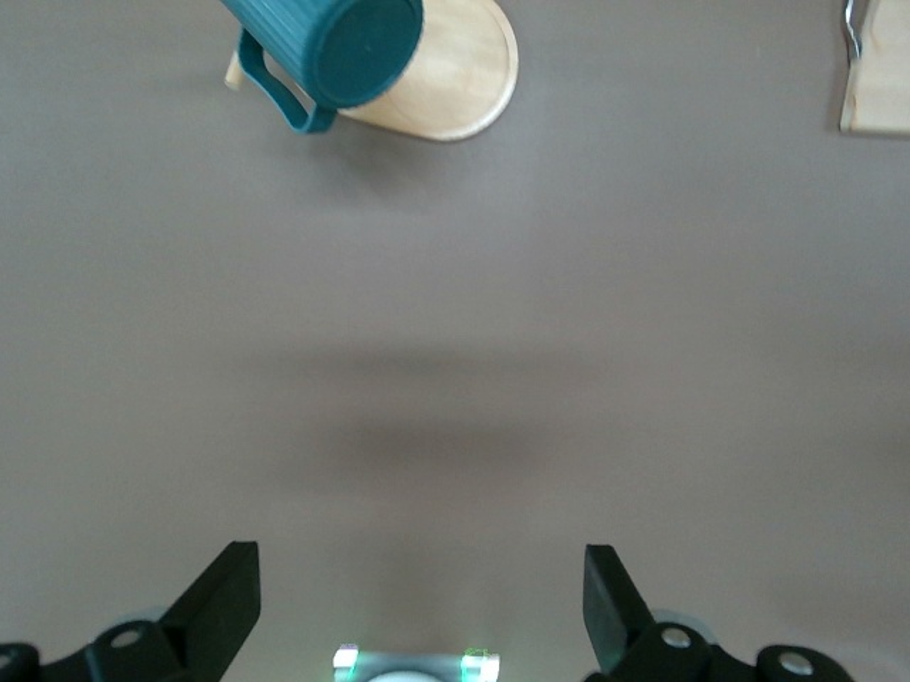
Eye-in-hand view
How far must the end effector travel sideways and vertically to aim directly at the dark teal cup?
1: left 5.5 cm / up 21.6 cm 2: right 5.5 cm / up 21.6 cm 3: left 5.5 cm / down 21.6 cm 4: right 5.5 cm / down 21.6 cm
Answer:
1
Aligning with the handle at 317,120. Lateral correction? Vertical correction?
1: right 9.5 cm / up 20.8 cm 2: left 9.5 cm / up 20.8 cm 3: right 9.5 cm / down 20.8 cm 4: left 9.5 cm / down 20.8 cm
Answer:
2
Ignoring left-right and up-down, how far ahead of the fingers along the gripper's axis is the dark teal cup?
1: 10.1 cm 2: 16.3 cm
Answer:
2
